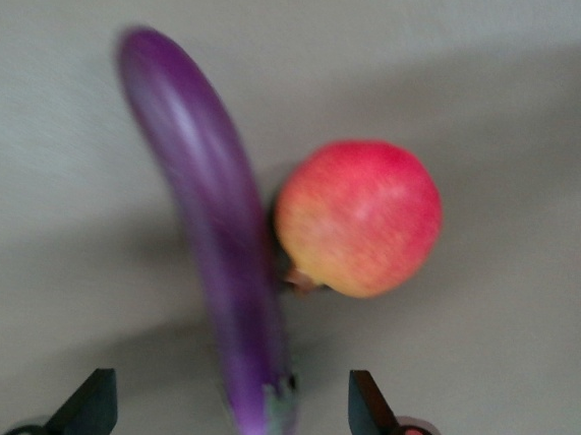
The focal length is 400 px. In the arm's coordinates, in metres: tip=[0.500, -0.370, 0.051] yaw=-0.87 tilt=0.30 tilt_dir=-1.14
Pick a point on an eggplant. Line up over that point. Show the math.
Eggplant: pixel (184, 121)
Going straight down, the gripper lands at: (216, 339)
Offset right in the image ~ -0.012 m
Offset up in the image ~ 0.108 m
Image right, in the arm's axes = (cos(yaw), sin(yaw)) = (cos(-0.87), sin(-0.87)) = (0.645, -0.764)
Image up, in the arm's axes = (-sin(yaw), cos(yaw)) = (0.764, 0.645)
Move = offset right * image right + offset up * image up = -0.012 * (0.645, -0.764) + 0.108 * (0.764, 0.645) = (0.075, 0.079) m
New position = tip + move = (0.500, -0.370) + (0.075, 0.079) = (0.575, -0.291) m
Length of the move = sqrt(0.075**2 + 0.079**2) = 0.109 m
Lined up already (within 0.02 m)? 0.109 >= 0.02, so no
